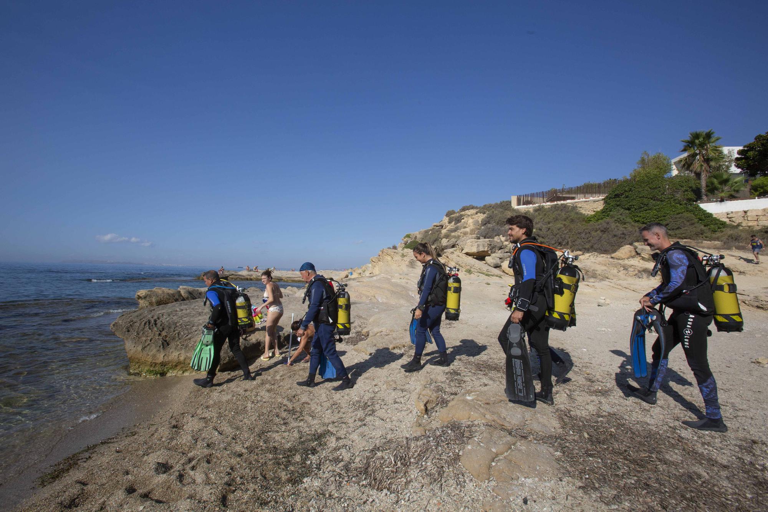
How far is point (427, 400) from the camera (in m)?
4.082
